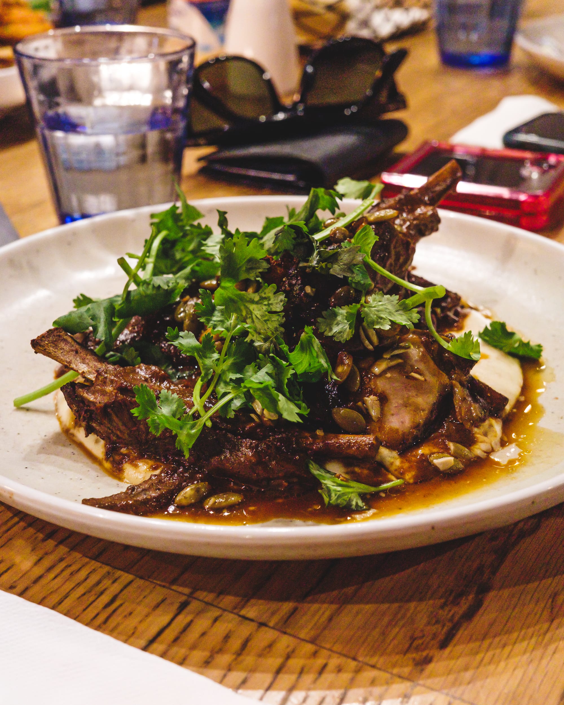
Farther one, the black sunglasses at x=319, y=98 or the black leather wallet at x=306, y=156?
the black sunglasses
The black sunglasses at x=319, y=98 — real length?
13 centimetres
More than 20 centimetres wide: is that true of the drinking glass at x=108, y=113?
no
